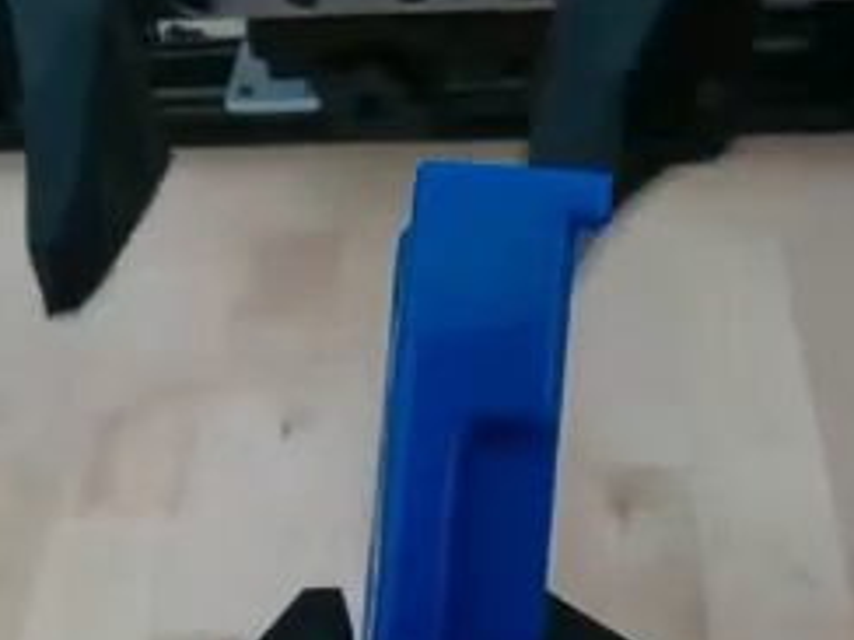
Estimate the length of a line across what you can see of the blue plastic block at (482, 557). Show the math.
Real size ~ 1.3 cm
Opposite edges: (375, 548), (549, 563)
Size in pixels = sqrt((549 - 375)**2 + (563 - 548)**2) = 175 px
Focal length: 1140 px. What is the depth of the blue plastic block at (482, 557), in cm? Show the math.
Distance = focal length * real size / size in pixels = 1140 * 1.3 / 175 = 8.5 cm
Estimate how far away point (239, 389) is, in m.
0.464
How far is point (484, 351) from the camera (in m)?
0.089
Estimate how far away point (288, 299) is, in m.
0.496
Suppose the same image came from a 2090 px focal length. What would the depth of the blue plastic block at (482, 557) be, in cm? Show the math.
Distance = focal length * real size / size in pixels = 2090 * 1.3 / 175 = 15.5 cm
